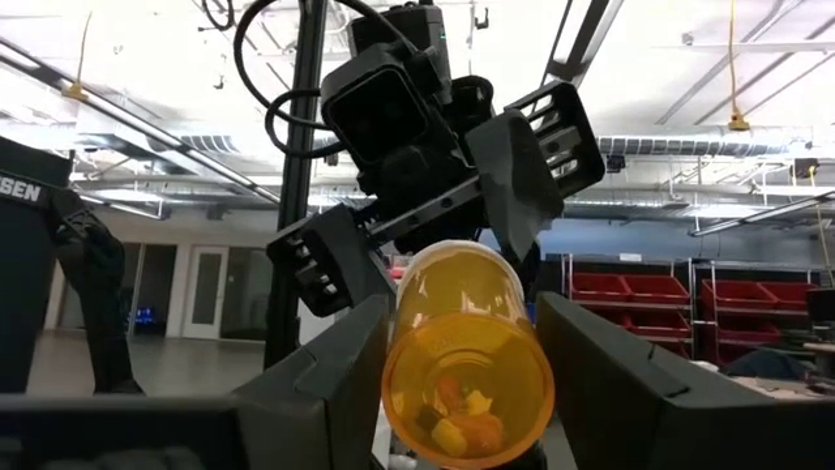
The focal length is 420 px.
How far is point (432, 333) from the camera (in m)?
0.092
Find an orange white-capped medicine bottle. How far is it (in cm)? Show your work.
Location: (467, 379)
Edge pixels: (383, 384), (533, 331)
Span in the image = sqrt((533 - 383)^2 + (384 - 331)^2) = 159 px
Physical span ≈ 3.4 cm
Depth = focal length * physical span / span in the image = 420 * 3.4 / 159 = 9.0 cm
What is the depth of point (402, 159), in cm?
21.9
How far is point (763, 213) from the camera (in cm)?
465.8
